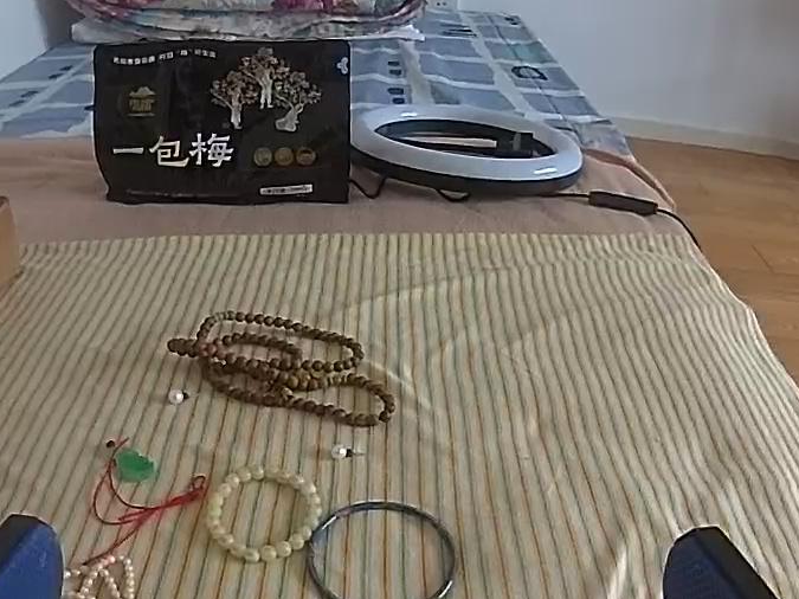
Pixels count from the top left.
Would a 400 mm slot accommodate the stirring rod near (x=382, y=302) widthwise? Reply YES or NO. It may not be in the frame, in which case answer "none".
none

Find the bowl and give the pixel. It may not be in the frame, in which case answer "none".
none

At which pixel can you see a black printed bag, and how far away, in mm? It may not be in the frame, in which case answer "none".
(x=224, y=136), 632 mm

